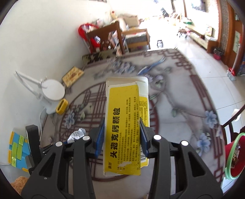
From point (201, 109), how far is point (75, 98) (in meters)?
0.570

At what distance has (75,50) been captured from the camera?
83.8cm

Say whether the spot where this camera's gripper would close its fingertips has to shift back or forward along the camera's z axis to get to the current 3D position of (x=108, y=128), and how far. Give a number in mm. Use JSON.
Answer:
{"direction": "back", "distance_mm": 29}

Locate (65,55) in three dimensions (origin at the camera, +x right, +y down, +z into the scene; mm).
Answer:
(-523, -374, 709)

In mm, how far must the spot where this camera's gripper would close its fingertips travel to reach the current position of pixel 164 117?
198

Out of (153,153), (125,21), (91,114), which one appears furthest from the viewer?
(125,21)

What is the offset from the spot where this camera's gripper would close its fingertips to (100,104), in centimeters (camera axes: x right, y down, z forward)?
(-8.8, 0.0, 25.3)

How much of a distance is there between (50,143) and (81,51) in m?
0.978

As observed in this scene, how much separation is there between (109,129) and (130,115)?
0.093 feet

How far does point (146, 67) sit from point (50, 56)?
72.3cm

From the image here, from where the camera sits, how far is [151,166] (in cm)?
19.5

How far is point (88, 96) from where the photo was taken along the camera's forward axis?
43.8 cm

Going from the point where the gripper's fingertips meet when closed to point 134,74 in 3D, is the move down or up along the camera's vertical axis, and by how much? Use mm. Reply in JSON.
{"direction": "up", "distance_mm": 138}

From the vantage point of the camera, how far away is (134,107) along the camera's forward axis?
0.334ft

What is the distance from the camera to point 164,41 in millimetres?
2142

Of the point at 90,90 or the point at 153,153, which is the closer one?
the point at 153,153

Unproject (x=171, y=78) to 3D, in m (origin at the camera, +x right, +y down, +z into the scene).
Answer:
(0.212, -0.073, 0.354)

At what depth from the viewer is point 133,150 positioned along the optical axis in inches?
3.35

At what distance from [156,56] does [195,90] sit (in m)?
0.296

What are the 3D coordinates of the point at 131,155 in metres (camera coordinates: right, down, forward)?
(0.010, 0.062, 0.084)

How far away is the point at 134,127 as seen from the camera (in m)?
0.094

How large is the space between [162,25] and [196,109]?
4.509 meters

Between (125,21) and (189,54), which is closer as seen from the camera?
(189,54)

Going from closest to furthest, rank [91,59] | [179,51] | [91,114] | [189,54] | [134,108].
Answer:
1. [134,108]
2. [91,114]
3. [179,51]
4. [91,59]
5. [189,54]

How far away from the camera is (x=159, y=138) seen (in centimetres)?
7.3

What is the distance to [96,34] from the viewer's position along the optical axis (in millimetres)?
831

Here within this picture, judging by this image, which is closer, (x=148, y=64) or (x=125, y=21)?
(x=148, y=64)
